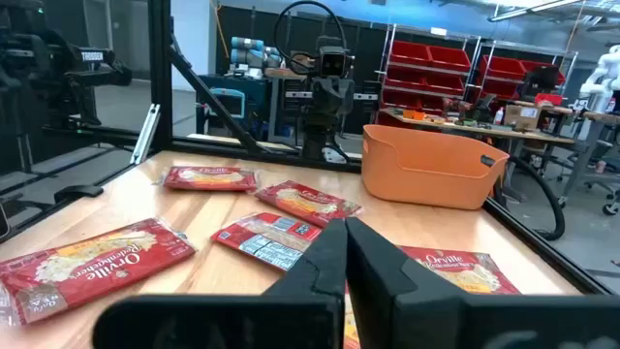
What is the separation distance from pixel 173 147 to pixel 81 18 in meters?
3.062

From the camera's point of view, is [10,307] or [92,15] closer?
[10,307]

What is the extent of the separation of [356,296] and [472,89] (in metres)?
4.451

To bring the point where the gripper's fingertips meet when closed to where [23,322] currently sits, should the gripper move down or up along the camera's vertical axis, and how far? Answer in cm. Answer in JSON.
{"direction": "down", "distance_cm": 10.0}

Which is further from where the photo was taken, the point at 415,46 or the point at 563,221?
the point at 415,46

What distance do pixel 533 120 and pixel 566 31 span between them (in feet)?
6.560

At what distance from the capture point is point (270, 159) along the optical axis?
0.736m

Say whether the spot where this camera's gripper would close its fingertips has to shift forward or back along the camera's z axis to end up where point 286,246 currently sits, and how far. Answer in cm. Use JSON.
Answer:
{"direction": "forward", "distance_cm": 28.1}

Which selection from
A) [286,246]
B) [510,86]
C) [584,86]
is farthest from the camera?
[510,86]

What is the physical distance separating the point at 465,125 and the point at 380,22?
1.722 metres

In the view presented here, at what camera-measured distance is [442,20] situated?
397.8 centimetres

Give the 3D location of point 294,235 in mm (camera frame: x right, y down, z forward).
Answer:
(-22, 79, 419)

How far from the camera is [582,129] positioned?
305.9cm

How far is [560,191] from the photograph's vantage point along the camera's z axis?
10.786 ft

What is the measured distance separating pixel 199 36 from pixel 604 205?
15.726 ft

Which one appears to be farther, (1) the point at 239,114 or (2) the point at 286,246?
(1) the point at 239,114

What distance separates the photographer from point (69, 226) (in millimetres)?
398

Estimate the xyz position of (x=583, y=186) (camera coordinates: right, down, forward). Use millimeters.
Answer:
(3235, 127, 3694)

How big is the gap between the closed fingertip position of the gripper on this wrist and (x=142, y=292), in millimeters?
286

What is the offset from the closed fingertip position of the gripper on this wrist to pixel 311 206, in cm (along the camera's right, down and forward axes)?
(-1.1, 3.3, 41.0)

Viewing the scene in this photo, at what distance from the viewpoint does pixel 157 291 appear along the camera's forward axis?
314mm

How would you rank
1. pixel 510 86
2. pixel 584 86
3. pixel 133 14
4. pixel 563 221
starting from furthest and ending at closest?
pixel 510 86
pixel 133 14
pixel 584 86
pixel 563 221

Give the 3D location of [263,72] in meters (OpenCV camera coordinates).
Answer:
(-0.413, -0.881, 2.663)

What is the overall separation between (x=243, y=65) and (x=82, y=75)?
7.233 feet

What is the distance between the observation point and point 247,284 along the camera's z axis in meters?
0.341

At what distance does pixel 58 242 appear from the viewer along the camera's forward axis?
1.197 feet

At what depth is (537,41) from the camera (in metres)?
4.163
